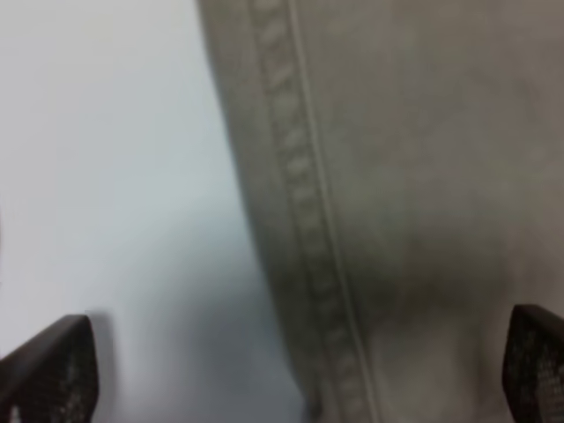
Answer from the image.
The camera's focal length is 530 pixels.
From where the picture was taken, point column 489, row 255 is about 12.5 cm away.
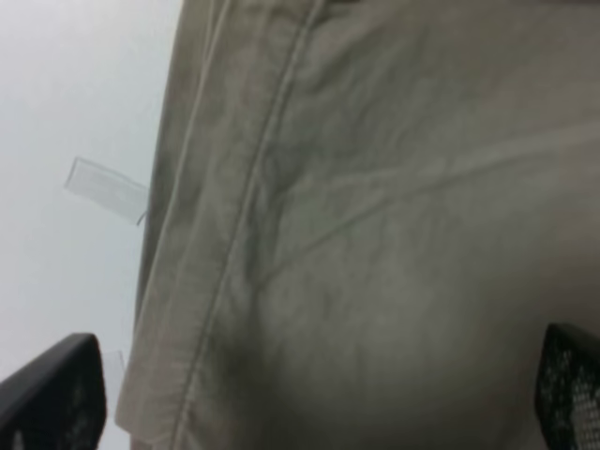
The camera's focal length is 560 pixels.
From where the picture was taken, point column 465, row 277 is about 19.4 cm away.
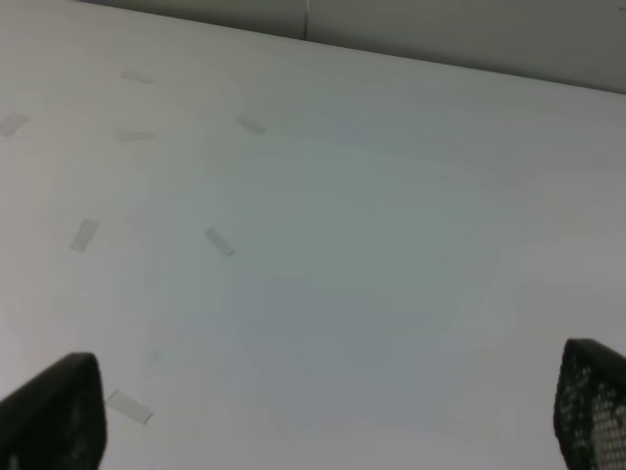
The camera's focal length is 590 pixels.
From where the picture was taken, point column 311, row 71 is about 60.4 cm away.
